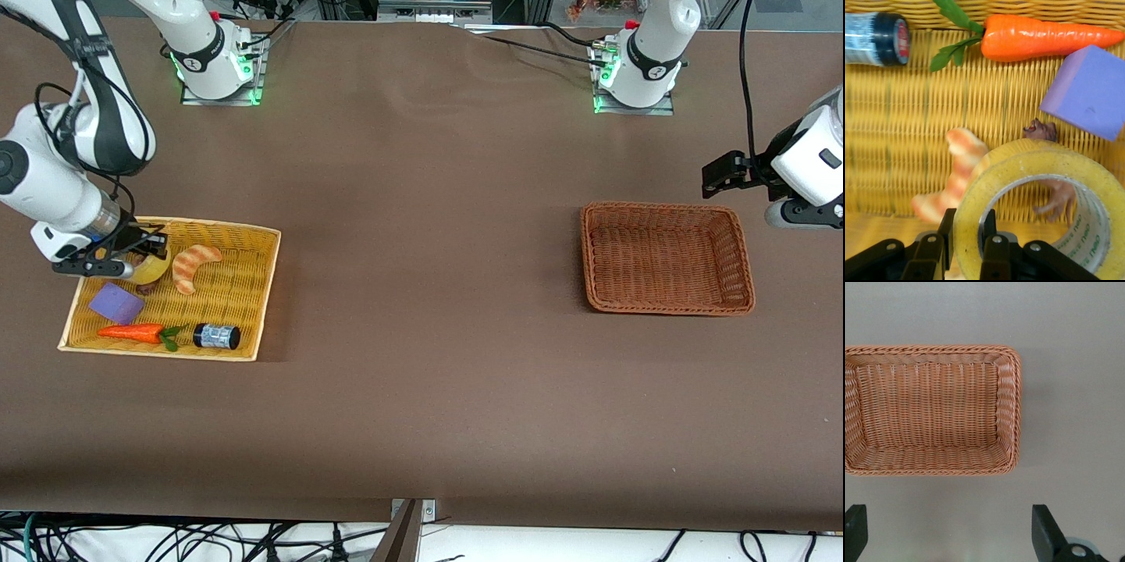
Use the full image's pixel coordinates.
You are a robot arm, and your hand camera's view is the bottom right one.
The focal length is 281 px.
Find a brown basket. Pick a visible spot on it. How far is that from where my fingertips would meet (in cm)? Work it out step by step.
Where the fingertips would meet: at (950, 510), depth ≈ 16.4 cm
Brown basket: at (922, 409), depth ≈ 56.1 cm
Forward = object depth − fingertip depth = 56.1 − 16.4 = 39.7 cm
Right of the fingertips ≈ -8.0 cm
Down from the fingertips ≈ -5.3 cm
Distance = √(forward² + right² + down²) = √(39.7² + (-8.0)² + (-5.3)²) = 40.8 cm
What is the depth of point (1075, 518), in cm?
63.4
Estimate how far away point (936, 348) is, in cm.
47.4
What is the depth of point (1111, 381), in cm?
55.4
